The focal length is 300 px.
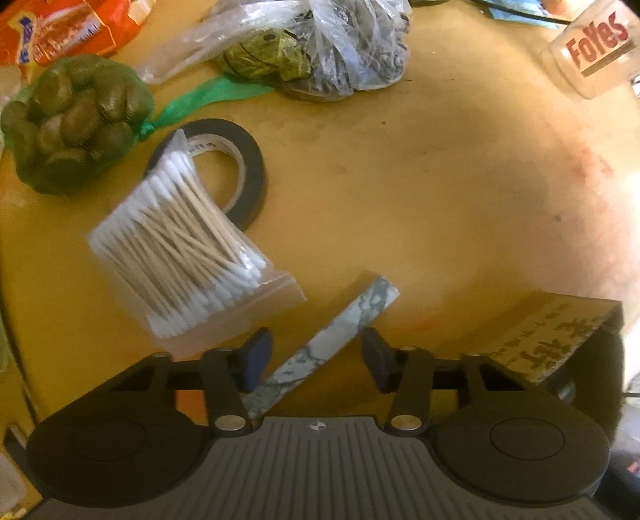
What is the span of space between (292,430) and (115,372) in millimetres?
175

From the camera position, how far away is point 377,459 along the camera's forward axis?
5.0 centimetres

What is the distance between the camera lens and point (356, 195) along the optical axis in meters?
0.17

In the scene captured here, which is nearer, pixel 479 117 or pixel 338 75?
pixel 338 75

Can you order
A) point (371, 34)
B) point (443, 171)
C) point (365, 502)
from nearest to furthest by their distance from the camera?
1. point (365, 502)
2. point (371, 34)
3. point (443, 171)

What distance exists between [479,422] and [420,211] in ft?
0.46

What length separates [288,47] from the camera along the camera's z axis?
134mm

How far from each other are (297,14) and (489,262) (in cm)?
19.7

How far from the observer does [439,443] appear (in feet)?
0.17

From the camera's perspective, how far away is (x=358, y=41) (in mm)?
137

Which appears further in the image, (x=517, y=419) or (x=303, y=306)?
(x=303, y=306)

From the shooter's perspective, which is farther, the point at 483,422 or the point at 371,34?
the point at 371,34

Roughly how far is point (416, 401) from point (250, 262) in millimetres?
94

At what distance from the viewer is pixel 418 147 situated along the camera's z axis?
0.566ft

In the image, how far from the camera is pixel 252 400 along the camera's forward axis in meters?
0.16

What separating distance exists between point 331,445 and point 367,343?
0.07 meters

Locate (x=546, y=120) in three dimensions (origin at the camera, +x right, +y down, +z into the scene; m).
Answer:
(0.202, -0.129, 0.179)

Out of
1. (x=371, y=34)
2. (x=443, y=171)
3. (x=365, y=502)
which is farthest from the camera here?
(x=443, y=171)

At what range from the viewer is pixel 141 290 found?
0.13 m

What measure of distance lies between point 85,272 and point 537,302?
329 millimetres

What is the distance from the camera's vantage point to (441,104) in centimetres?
17.3

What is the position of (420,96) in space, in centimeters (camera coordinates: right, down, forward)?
(7.1, -11.8, 17.2)

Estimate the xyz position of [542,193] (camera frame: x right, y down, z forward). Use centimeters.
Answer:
(17.7, -5.7, 17.8)
